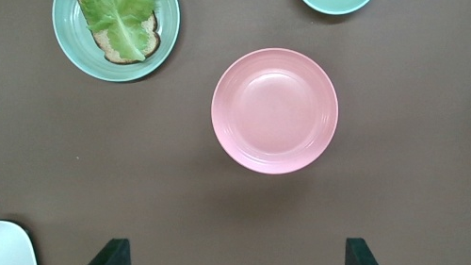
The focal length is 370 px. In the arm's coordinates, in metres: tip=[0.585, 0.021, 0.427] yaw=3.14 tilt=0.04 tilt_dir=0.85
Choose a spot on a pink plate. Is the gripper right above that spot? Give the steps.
Pink plate: pixel (274, 108)
Where the gripper would land: (263, 115)
Error right in the picture: about 0.019 m
Error up in the picture: about 0.011 m
Picture right, in the arm's axes = (cos(yaw), sin(yaw)) = (cos(3.14), sin(3.14)) = (-1.000, 0.002)
Picture up, in the arm's axes = (-sin(yaw), cos(yaw)) = (-0.002, -1.000)
Move = error right * picture right + error up * picture up = 0.019 * (-1.000, 0.002) + 0.011 * (-0.002, -1.000) = (-0.019, -0.011) m
Goal = tip + move = (0.585, 0.021) + (-0.019, -0.011) = (0.566, 0.010) m
Length of the move = sqrt((-0.019)^2 + (-0.011)^2) = 0.022 m
Lined up (within 0.02 m)? 0.022 >= 0.02, so no
